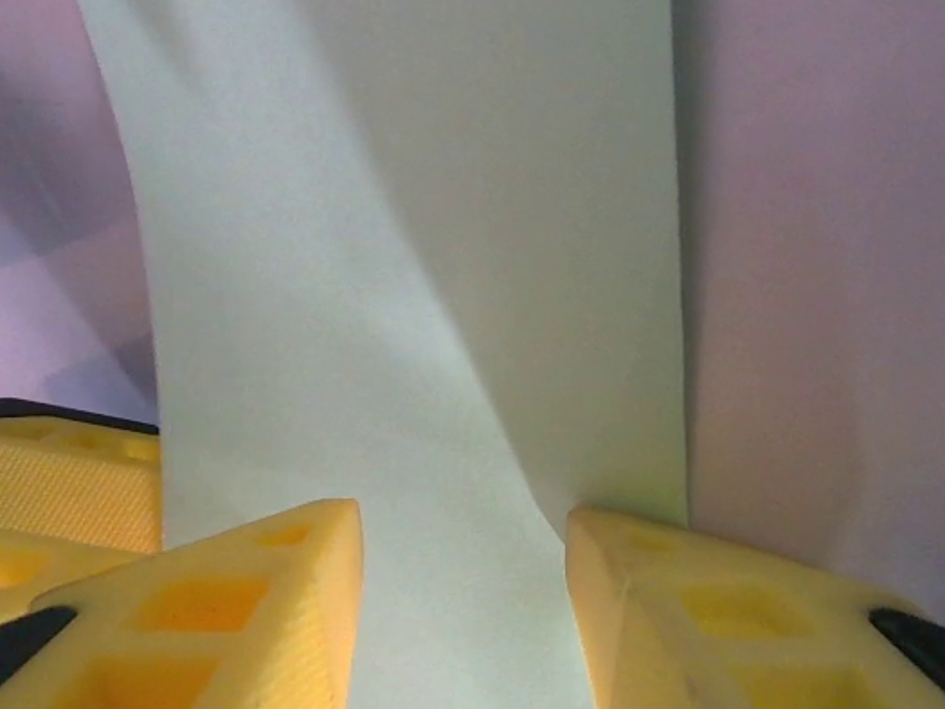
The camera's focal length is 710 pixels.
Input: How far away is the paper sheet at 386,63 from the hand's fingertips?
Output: It measures 6.1 centimetres.
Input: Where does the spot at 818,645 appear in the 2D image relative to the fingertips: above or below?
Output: In the 2D image, the spot at 818,645 is below the fingertips.
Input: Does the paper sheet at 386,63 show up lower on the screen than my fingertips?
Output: No.
